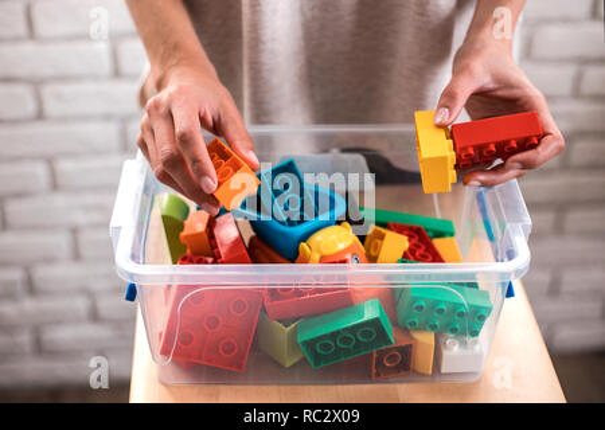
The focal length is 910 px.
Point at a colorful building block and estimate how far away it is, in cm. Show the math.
Position in the image: (211, 325)
Edges: (162, 335), (257, 317)
Size in the image = sqrt((257 - 162)^2 + (335 - 317)^2) = 97 px
True size ≈ 6.9 cm
Distance from the camera = focal length * true size / size in the image = 910 * 6.9 / 97 = 64.7 cm
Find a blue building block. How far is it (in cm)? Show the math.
Position in the image: (300, 230)
Edges: (266, 242), (344, 203)
Size in the image = sqrt((344 - 266)^2 + (242 - 203)^2) = 87 px
True size ≈ 6.4 cm
Distance from the camera = focal length * true size / size in the image = 910 * 6.4 / 87 = 66.9 cm
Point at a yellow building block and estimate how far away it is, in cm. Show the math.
Position in the image: (434, 153)
Edges: (425, 110), (442, 191)
Size in the image = sqrt((442 - 425)^2 + (191 - 110)^2) = 83 px
True size ≈ 5.8 cm
Distance from the camera = focal length * true size / size in the image = 910 * 5.8 / 83 = 63.6 cm
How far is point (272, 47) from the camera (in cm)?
77.9
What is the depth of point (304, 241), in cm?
66.6
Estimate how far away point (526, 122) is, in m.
0.639
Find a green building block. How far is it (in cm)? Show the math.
Position in the image: (344, 333)
Edges: (300, 346), (389, 321)
Size in the image = sqrt((389 - 300)^2 + (346 - 321)^2) = 92 px
True size ≈ 6.4 cm
Distance from the camera = focal length * true size / size in the image = 910 * 6.4 / 92 = 63.3 cm
